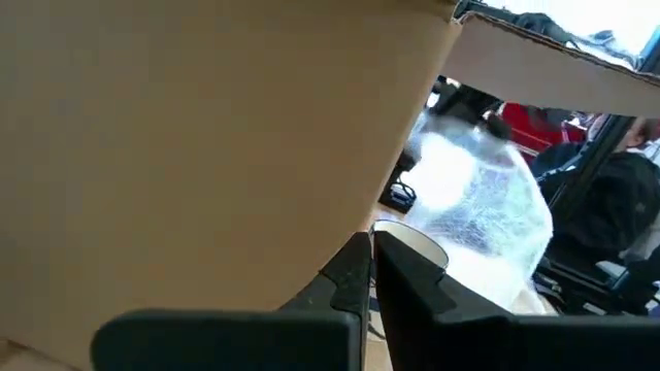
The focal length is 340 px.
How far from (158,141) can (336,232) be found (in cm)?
9.1

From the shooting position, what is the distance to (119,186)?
0.159m

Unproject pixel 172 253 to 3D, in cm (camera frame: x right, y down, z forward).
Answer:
(-8.3, 3.3, 17.3)

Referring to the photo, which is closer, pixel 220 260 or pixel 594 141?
pixel 220 260

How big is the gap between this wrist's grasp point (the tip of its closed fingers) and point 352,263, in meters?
0.033

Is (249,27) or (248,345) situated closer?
(248,345)

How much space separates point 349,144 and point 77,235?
0.150m

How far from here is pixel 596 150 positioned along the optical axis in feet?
1.905

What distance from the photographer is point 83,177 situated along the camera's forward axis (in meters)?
0.160

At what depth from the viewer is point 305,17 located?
0.418 ft

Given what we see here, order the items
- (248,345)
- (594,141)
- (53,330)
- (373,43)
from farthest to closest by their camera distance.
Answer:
1. (594,141)
2. (53,330)
3. (373,43)
4. (248,345)

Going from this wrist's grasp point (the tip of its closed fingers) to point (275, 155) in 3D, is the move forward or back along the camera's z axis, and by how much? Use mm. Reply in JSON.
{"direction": "forward", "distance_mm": 37}

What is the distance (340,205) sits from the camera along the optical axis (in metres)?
0.151

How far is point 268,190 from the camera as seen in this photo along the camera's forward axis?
0.503 feet

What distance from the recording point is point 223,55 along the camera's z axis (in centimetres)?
13.5

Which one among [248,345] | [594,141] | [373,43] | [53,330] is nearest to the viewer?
[248,345]

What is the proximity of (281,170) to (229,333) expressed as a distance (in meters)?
0.118

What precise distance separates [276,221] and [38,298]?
152 millimetres

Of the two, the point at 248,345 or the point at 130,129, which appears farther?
the point at 130,129

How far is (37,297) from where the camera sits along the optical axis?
0.188m

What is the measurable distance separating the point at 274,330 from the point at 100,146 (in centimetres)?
16.0

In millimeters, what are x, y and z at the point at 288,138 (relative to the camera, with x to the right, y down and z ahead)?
(-19, -22, 143)

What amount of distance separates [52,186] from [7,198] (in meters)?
0.027

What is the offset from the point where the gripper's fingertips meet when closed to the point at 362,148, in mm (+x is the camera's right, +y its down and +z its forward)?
(2, -36, 30)

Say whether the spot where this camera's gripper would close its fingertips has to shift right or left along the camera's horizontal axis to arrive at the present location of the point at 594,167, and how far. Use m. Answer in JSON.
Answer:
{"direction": "right", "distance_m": 0.455}

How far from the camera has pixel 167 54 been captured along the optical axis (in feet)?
0.449

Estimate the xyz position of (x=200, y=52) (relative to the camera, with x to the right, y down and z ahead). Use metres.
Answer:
(-0.054, -0.056, 0.135)
